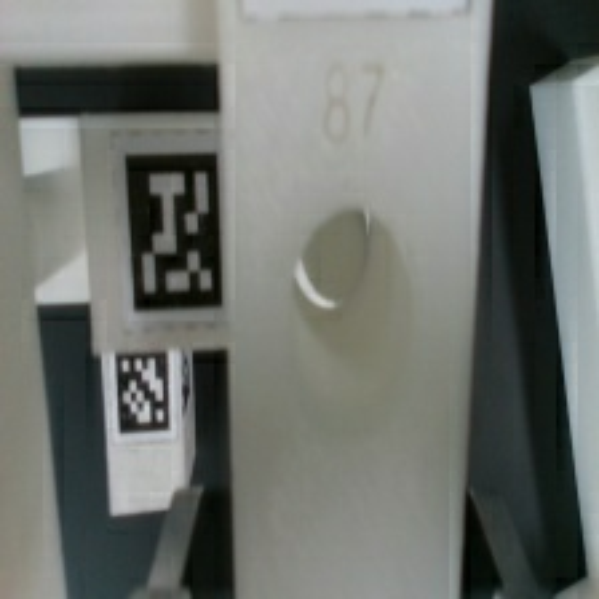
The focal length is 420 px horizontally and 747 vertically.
### How far is pixel (137, 137) from pixel (135, 437)? [centimetres] Answer in JSON.
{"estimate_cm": 10.2}

### How far is pixel (38, 124) from pixel (70, 413)? [centimetres] Answer in JSON.
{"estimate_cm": 7.5}

### How far is pixel (530, 70) from pixel (41, 306)? [centimetres] Answer in JSON.
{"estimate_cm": 23.1}

### distance from camera to pixel (70, 413)? [centimetres] Answer in JSON.
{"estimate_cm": 20.1}

### Is pixel (135, 437) in excess of 30 cm from the lens? Answer in JSON.
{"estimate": false}

